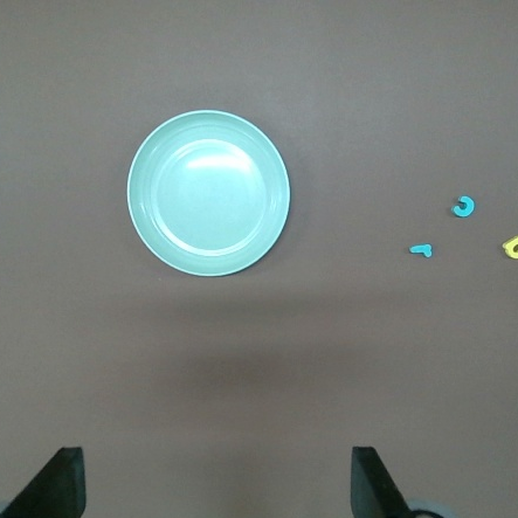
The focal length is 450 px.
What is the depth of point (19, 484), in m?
0.661
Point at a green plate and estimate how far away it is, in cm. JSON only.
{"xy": [209, 193], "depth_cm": 56.4}
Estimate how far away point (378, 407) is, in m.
0.613
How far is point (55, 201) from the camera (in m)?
0.583
